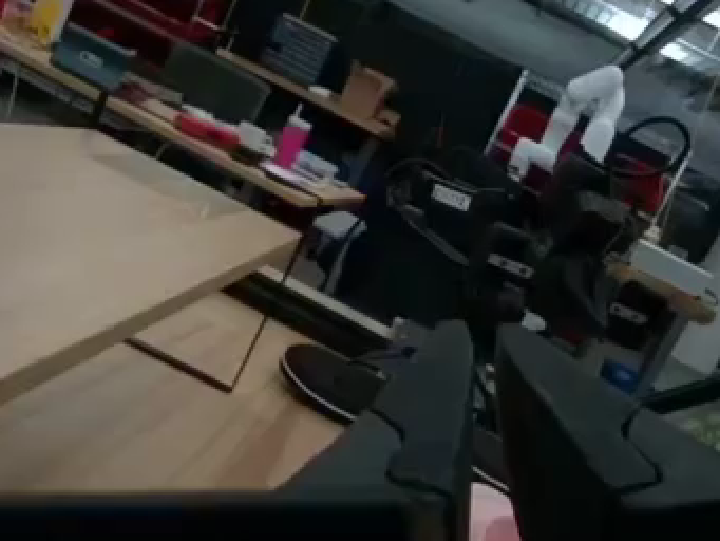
foreground pick, the spot at (55, 1) vs the spot at (281, 201)	the spot at (281, 201)
foreground pick, the spot at (22, 368) vs the spot at (450, 216)	the spot at (22, 368)
foreground pick, the spot at (74, 446) vs the spot at (402, 392)	the spot at (402, 392)
